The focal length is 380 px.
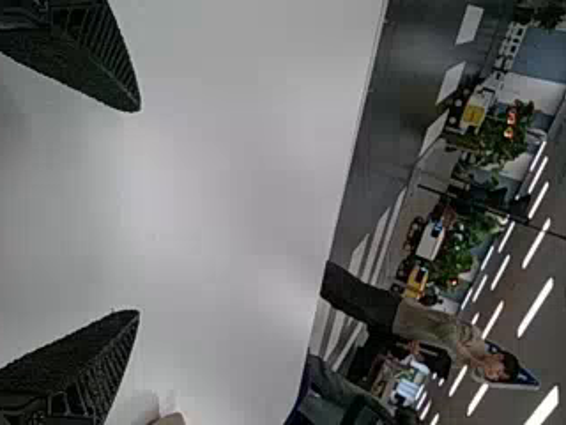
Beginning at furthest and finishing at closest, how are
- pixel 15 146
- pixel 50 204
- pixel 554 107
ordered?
pixel 554 107, pixel 50 204, pixel 15 146

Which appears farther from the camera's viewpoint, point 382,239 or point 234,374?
point 382,239

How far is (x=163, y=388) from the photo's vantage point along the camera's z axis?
37.6 cm

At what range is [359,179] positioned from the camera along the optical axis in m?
3.885

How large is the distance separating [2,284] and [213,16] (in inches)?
7.81

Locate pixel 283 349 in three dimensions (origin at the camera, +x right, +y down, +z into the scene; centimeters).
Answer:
(0.2, 24.3, 67.9)

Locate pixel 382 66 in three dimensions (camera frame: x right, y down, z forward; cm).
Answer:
(87.5, -127.8, 331.1)

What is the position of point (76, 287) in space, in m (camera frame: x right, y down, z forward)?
(-0.128, 0.047, 0.241)

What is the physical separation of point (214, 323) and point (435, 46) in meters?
5.063

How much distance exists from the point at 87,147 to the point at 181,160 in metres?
0.074

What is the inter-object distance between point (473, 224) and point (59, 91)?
954.7 centimetres

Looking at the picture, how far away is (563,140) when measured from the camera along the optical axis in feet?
26.842

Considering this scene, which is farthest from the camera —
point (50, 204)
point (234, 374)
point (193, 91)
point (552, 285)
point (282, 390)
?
point (552, 285)

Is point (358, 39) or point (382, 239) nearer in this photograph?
point (358, 39)

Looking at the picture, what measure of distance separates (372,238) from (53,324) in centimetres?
530.0

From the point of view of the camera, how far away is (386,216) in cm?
558.6

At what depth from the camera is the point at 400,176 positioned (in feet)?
17.932

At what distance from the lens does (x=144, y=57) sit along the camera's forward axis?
0.718 feet

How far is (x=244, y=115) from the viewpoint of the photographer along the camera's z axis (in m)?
0.321

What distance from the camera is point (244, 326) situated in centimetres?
49.1

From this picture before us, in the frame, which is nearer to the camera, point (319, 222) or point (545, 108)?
point (319, 222)

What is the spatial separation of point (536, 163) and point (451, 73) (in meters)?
4.230

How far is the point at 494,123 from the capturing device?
7853mm
